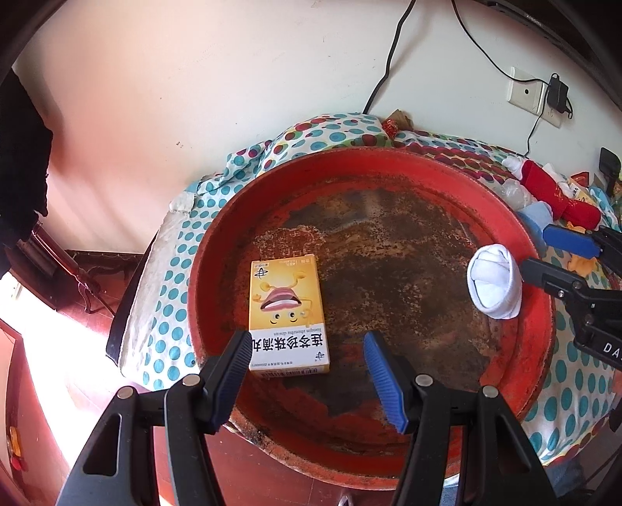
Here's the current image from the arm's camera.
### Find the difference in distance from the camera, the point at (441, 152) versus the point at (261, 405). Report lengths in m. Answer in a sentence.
That's about 0.178 metres.

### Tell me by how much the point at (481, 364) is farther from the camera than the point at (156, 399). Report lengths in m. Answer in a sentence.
It's 0.076 metres farther away.

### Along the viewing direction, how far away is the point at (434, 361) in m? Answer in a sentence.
The depth is 0.152 metres.

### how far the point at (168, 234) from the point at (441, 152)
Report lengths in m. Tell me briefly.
roughly 0.583 metres

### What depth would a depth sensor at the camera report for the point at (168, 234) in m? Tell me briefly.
0.487 metres.

